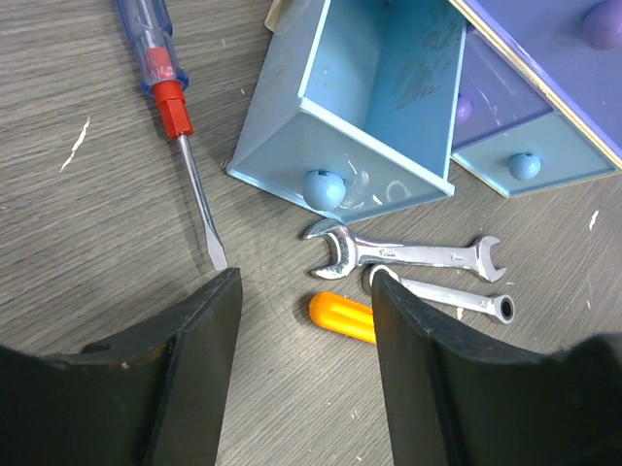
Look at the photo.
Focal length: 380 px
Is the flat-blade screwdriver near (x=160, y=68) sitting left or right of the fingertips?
left
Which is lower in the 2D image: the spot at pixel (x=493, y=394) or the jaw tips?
the spot at pixel (x=493, y=394)
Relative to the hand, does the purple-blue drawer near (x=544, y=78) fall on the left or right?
right
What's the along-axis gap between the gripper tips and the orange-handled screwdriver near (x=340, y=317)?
0.006 m
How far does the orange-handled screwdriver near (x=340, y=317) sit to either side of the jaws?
right: 0.017 m
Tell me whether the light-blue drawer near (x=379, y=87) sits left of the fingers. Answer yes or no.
no
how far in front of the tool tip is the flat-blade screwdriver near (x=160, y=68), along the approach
0.074 m
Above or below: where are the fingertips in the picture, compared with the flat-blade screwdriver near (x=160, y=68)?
below
